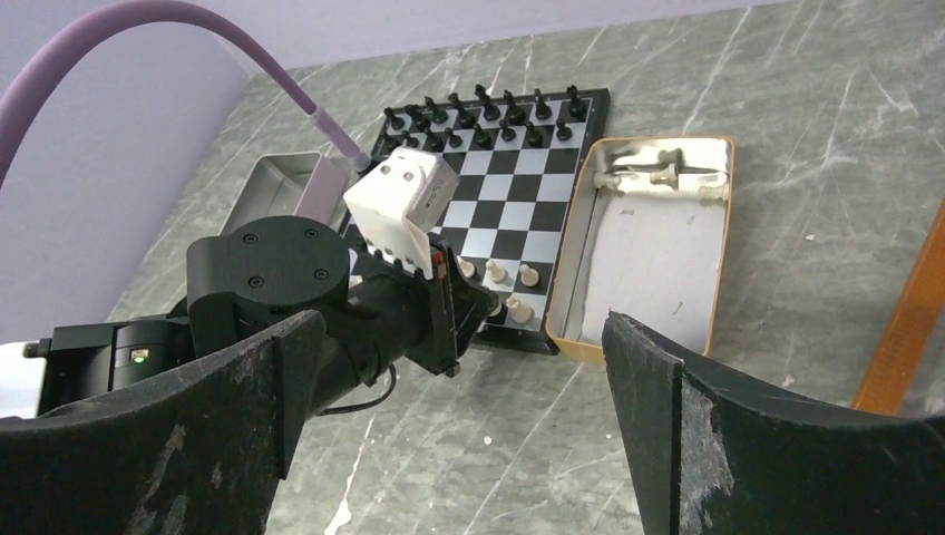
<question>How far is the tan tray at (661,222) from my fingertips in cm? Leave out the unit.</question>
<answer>32.4</answer>
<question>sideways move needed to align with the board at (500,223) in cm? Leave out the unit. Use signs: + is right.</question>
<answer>2.4</answer>
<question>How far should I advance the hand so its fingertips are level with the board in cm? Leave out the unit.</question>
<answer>25.4</answer>
